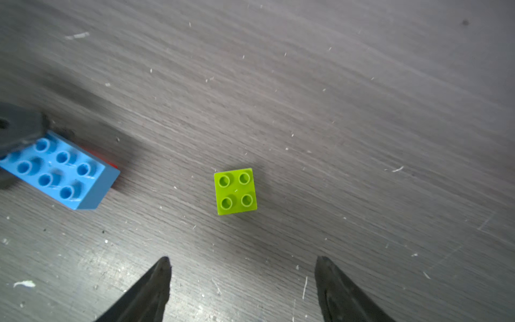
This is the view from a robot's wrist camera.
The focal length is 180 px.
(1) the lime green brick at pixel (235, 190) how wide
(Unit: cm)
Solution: The lime green brick at pixel (235, 190): about 3.0 cm.
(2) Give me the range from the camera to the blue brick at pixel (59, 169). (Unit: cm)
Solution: 12.6 cm or so.
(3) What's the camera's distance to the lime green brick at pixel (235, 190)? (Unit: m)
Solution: I'd say 0.138 m.
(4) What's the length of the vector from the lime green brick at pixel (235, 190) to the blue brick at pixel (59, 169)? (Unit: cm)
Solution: Approximately 12.3 cm.
